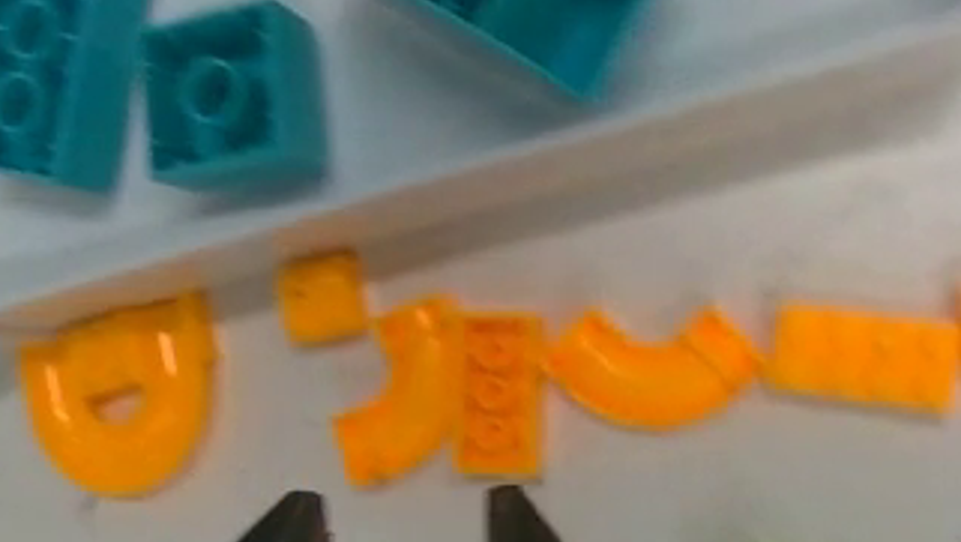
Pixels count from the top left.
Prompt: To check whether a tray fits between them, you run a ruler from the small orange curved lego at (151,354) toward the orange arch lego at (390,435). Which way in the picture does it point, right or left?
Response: right

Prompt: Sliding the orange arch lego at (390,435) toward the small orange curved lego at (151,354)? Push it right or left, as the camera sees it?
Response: left

